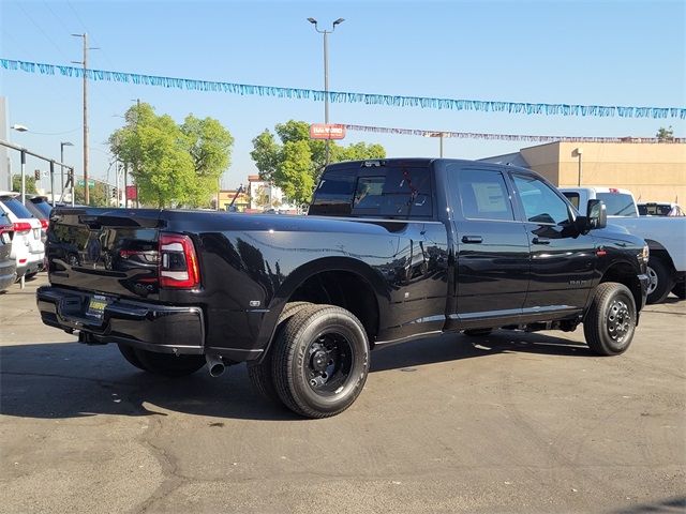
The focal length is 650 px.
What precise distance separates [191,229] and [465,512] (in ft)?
7.71

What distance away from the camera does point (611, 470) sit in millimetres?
4004

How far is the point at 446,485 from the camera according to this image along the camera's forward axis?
373cm

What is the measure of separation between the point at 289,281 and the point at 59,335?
179 inches

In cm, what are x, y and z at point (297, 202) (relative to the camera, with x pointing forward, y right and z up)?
(5253, -367, 437)

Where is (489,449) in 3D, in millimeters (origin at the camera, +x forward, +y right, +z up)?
(4312, 969, -1274)

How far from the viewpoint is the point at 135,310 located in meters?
4.27

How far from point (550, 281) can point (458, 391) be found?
1562 millimetres

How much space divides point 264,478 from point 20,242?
8.83 meters

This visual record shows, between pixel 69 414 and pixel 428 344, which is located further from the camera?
pixel 428 344

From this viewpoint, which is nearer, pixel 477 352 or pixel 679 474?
pixel 679 474

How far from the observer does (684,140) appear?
29438 millimetres

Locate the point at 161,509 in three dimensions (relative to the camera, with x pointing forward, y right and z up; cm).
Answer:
(336, -94, -130)

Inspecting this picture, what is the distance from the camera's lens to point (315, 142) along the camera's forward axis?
54.4 m

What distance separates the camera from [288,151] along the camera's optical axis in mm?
51875

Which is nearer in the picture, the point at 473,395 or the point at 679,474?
the point at 679,474

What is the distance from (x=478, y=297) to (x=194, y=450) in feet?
9.30

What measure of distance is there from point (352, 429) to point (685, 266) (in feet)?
28.1

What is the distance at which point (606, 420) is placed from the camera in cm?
499

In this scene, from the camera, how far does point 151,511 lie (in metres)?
3.33

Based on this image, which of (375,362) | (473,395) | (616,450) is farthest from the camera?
(375,362)

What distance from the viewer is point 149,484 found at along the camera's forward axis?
144 inches

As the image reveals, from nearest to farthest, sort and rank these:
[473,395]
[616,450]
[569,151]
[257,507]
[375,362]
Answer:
[257,507], [616,450], [473,395], [375,362], [569,151]
